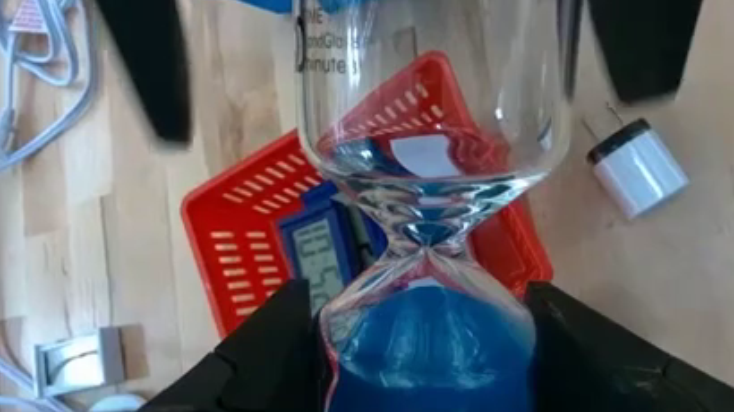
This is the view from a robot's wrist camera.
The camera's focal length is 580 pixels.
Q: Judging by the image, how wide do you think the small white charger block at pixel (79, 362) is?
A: approximately 3.2 centimeters
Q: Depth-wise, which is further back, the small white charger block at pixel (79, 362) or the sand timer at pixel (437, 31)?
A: the small white charger block
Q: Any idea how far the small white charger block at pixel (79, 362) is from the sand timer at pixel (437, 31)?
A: approximately 36.3 centimeters
